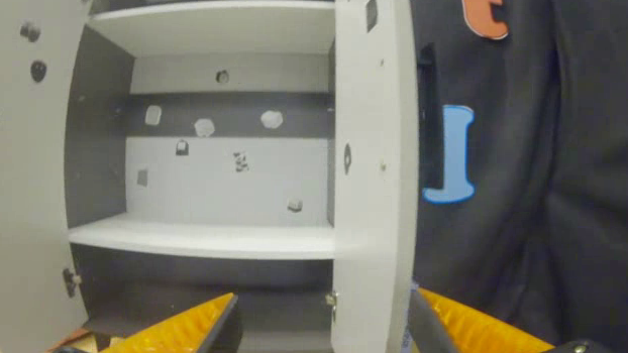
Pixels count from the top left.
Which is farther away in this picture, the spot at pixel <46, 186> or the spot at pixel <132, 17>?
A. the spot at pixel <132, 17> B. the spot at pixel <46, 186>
A.
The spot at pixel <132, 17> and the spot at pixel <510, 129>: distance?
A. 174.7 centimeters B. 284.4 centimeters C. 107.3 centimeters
C.
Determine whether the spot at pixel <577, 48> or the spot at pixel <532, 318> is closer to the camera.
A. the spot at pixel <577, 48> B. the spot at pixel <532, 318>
A.
